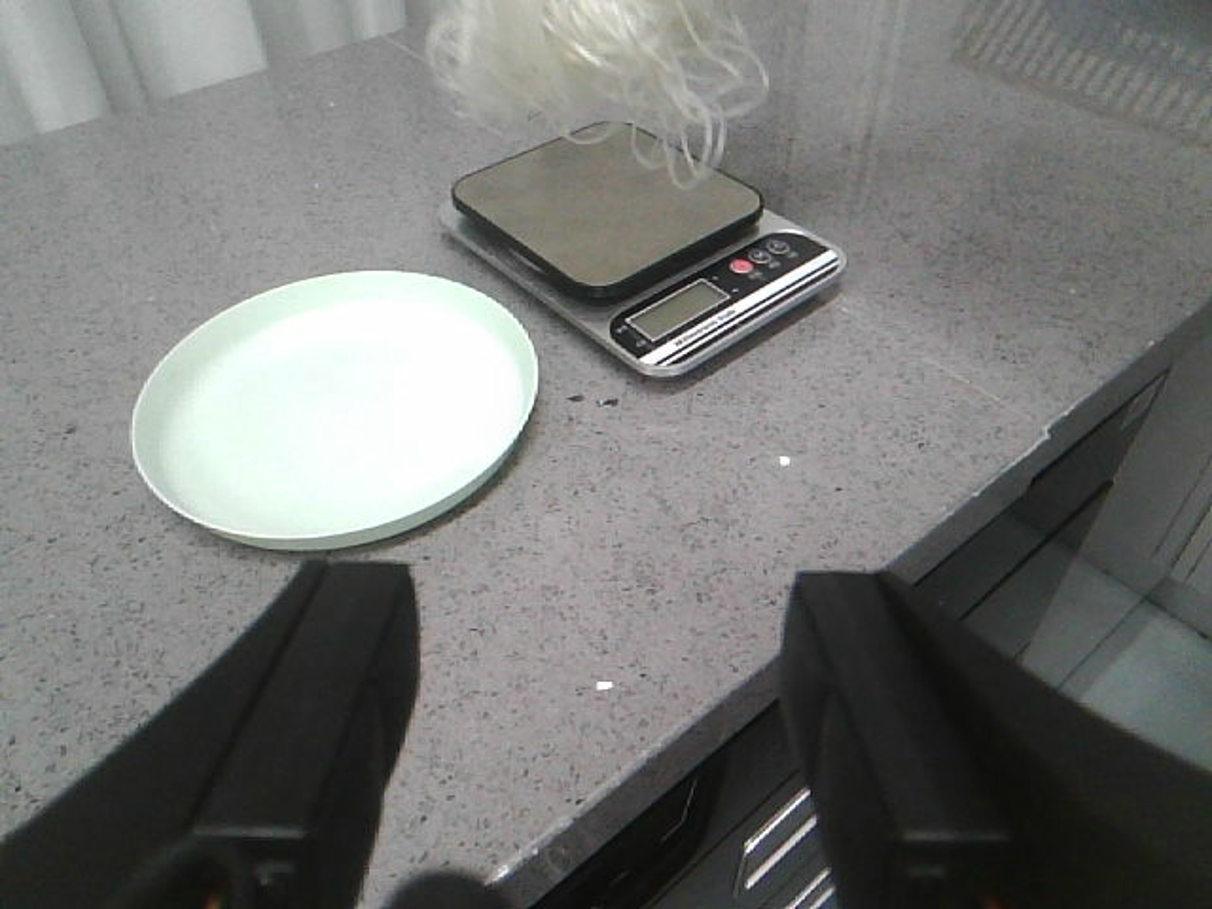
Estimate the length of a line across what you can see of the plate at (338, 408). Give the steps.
Real size ~ 17.8 cm
Edges: (135, 461), (534, 361)
Size in the image = sqrt((534 - 135)**2 + (461 - 361)**2) = 411 px
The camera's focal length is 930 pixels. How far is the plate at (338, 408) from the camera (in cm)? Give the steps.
Depth = focal length * real size / size in the image = 930 * 17.8 / 411 = 40.3 cm
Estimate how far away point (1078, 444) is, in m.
0.478
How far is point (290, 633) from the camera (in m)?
0.093
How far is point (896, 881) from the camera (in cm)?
7.6
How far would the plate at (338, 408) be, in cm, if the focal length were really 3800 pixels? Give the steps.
Depth = focal length * real size / size in the image = 3800 * 17.8 / 411 = 164.6 cm
